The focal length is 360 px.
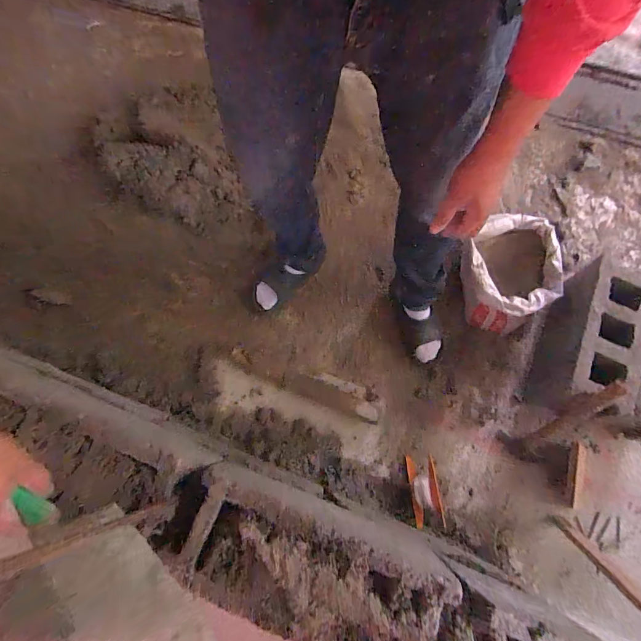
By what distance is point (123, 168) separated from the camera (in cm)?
113.2

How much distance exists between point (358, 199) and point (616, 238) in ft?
2.87

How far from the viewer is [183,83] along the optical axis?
1.23 m

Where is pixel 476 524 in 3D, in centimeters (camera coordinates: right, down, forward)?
(38.7, 50.6, 90.6)

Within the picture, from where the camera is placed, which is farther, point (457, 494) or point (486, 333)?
point (486, 333)

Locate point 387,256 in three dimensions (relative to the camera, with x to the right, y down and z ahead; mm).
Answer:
(215, -207, 1176)

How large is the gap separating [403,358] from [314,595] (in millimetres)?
665

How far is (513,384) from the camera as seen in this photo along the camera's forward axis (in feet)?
3.39

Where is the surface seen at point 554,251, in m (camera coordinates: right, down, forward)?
(0.669, -0.198, 1.043)

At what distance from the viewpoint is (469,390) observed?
102.4 cm

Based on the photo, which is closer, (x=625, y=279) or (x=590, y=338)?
(x=590, y=338)

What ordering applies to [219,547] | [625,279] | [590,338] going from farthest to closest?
1. [625,279]
2. [590,338]
3. [219,547]

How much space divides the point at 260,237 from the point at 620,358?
1025 mm

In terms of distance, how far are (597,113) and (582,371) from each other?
41.13 inches

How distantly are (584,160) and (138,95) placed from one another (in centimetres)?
157.0

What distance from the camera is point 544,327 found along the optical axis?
1037 mm

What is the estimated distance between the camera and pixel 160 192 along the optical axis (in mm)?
1160

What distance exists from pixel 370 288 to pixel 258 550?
80.3cm

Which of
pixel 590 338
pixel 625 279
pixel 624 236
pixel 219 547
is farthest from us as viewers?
pixel 624 236

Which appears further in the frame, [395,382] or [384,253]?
[384,253]

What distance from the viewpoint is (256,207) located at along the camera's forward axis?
1200mm

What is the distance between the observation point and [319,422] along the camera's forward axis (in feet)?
3.25

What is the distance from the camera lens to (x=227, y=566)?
490mm
